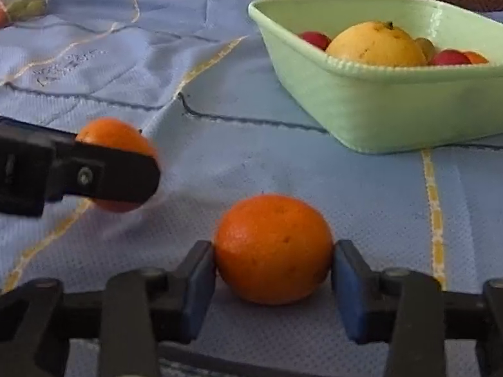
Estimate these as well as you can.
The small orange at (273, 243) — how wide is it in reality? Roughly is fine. About 35mm
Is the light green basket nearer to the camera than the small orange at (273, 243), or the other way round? The small orange
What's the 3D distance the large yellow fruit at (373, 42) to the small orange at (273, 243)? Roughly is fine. About 150mm
